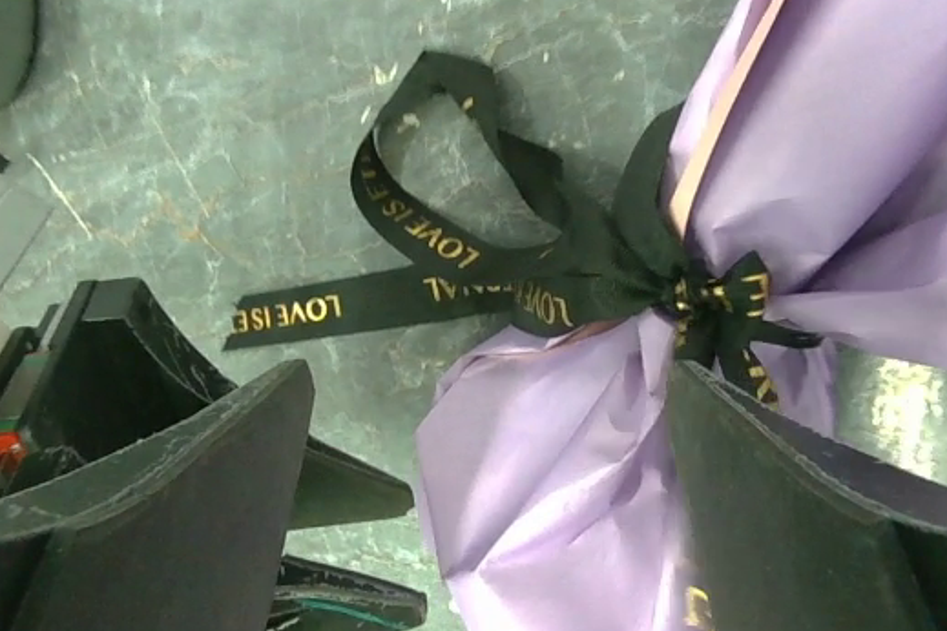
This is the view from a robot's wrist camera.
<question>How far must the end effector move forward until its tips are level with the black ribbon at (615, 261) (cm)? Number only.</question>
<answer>4.0</answer>
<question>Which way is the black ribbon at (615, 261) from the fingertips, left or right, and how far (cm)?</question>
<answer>3.2 right</answer>
